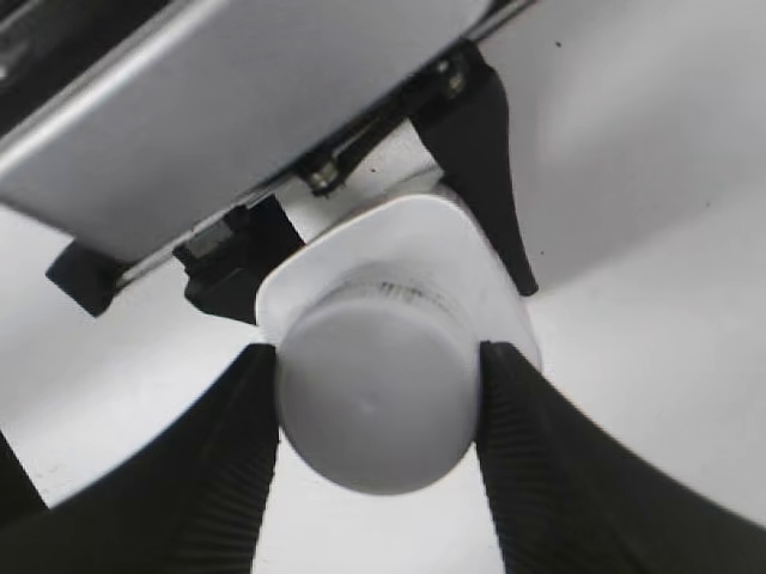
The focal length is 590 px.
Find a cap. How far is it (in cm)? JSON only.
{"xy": [375, 402], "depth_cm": 9.8}
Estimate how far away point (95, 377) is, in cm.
25.7
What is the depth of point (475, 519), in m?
0.240
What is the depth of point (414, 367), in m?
0.095
